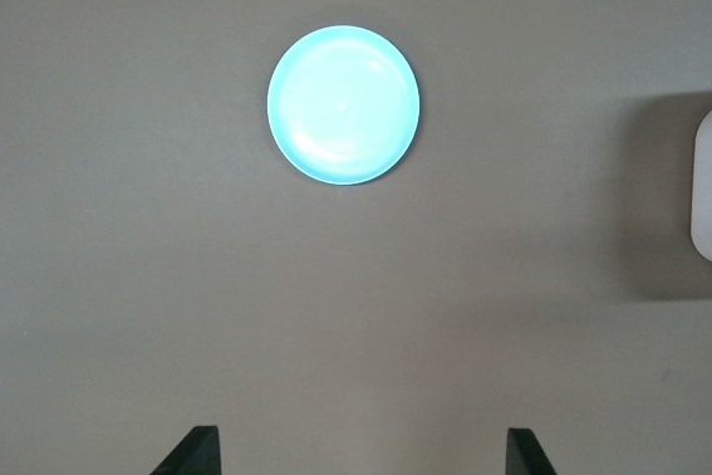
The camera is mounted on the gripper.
Could a parallel gripper set to 0.38m close around the light blue plate located at (343,99)? Reply YES or NO.
YES

